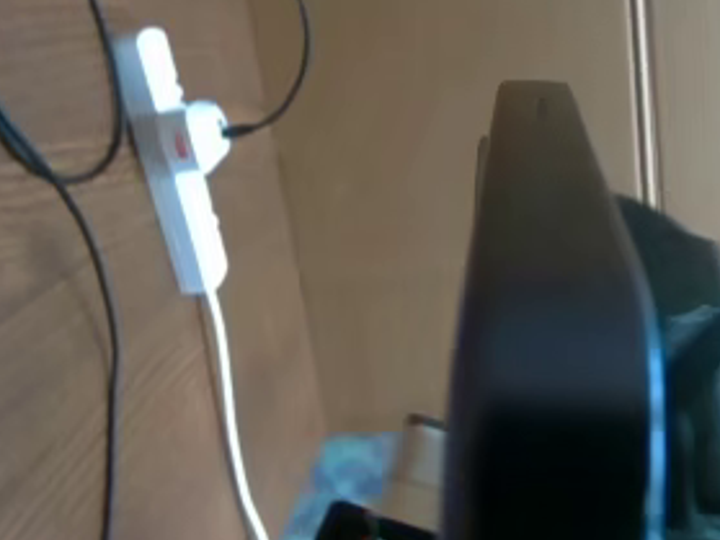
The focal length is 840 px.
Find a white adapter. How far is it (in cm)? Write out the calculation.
Pixel: (181, 138)
Edge pixels: (149, 30), (224, 274)
Size in the image = √((224 - 149)² + (274 - 30)²) = 255 px
Real size ≈ 20.5 cm
Depth = focal length × real size / size in the image = 840 × 20.5 / 255 = 67.5 cm
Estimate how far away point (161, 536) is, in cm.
61.6
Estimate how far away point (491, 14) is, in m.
0.956
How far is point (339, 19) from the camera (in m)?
0.969
